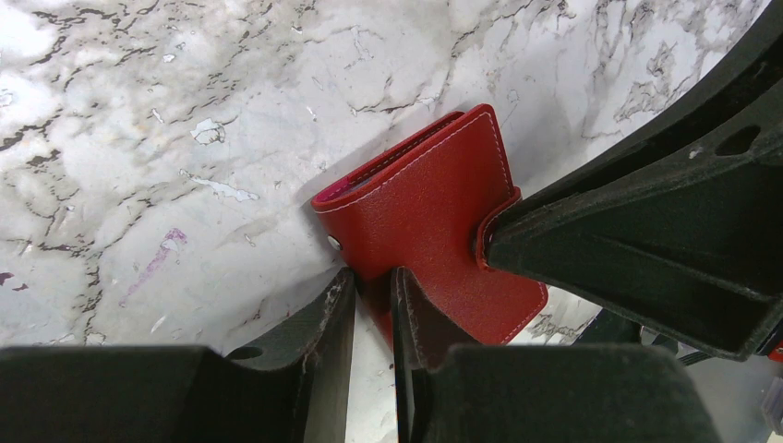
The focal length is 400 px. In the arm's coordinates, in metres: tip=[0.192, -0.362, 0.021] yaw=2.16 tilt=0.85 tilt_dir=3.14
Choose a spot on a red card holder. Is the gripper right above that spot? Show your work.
Red card holder: at (409, 211)
Where the gripper would land: (376, 277)
Gap right in the picture ≈ 0.008 m
Gap up in the picture ≈ 0.025 m
Picture right, in the arm's axes = (cos(yaw), sin(yaw)) = (cos(2.16), sin(2.16)) = (-0.556, 0.831)
Picture up, in the arm's axes = (-sin(yaw), cos(yaw)) = (-0.831, -0.556)
Move = gap right × picture right + gap up × picture up = 0.008 × (-0.556, 0.831) + 0.025 × (-0.831, -0.556) = (-0.025, -0.007) m
New position = tip + move = (0.192, -0.362) + (-0.025, -0.007) = (0.167, -0.369) m
Length of the move = √((-0.025)² + (-0.007)²) = 0.026 m
Lined up (within 0.02 m)? 0.026 ≥ 0.02, so no
